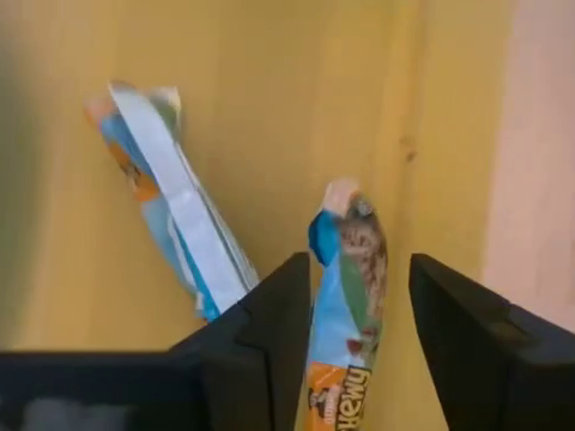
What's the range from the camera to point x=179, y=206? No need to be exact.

17 centimetres

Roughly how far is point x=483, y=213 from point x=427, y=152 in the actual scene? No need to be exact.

4 centimetres

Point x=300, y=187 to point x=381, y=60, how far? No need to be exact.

8 centimetres

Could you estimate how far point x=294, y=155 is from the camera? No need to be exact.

19 centimetres

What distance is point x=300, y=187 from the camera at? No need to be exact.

19 centimetres

